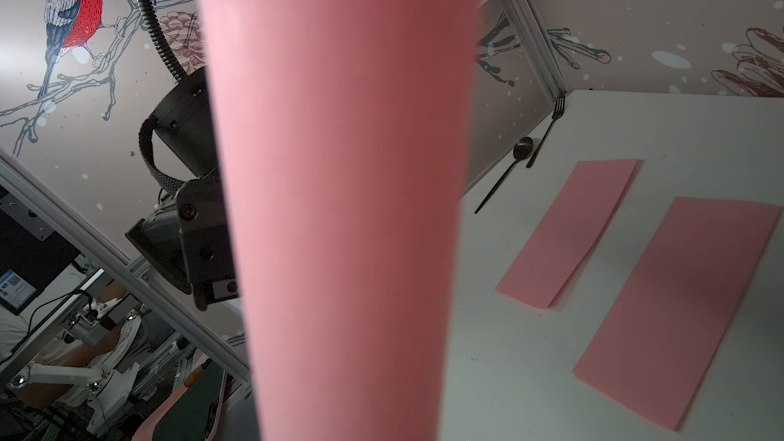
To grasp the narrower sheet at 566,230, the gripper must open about 9.6 cm.
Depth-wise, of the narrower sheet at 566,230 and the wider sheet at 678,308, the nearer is the wider sheet.
